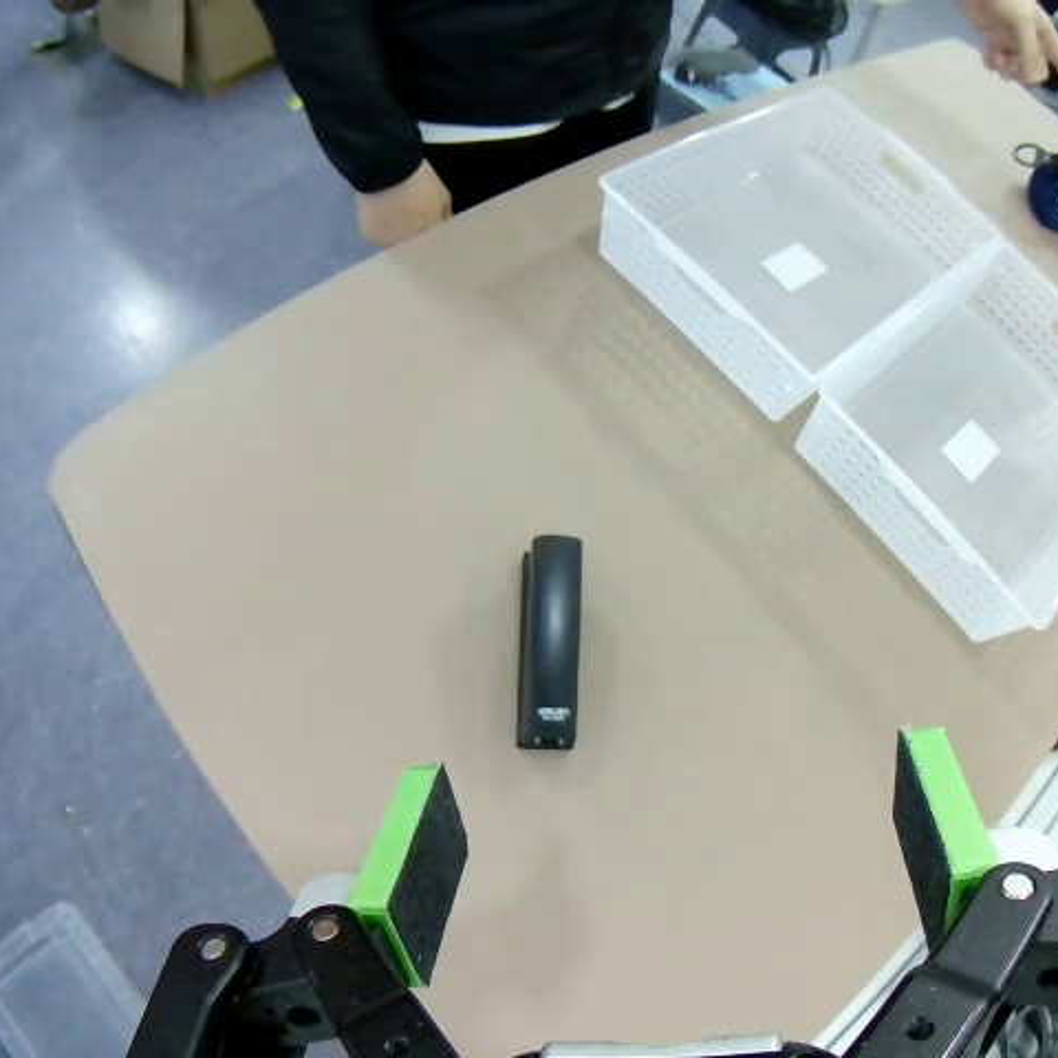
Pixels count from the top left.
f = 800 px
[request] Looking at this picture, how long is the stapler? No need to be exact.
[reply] 11 cm.
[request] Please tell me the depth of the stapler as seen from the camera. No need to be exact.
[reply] 42 cm.
